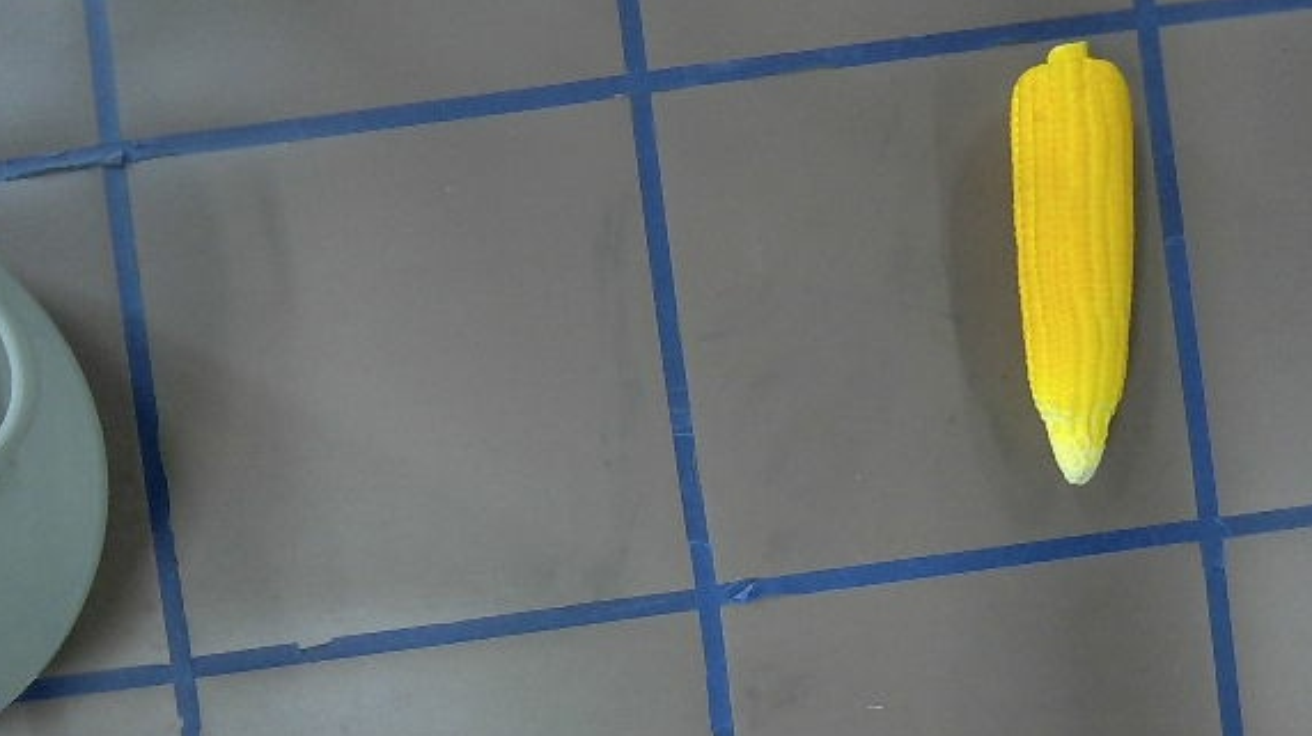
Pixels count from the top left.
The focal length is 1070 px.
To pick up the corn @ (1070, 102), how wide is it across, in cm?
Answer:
Around 4.6 cm, I'd say.
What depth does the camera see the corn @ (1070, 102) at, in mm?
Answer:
444 mm.
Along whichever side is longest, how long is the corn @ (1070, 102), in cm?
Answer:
close to 18.8 cm
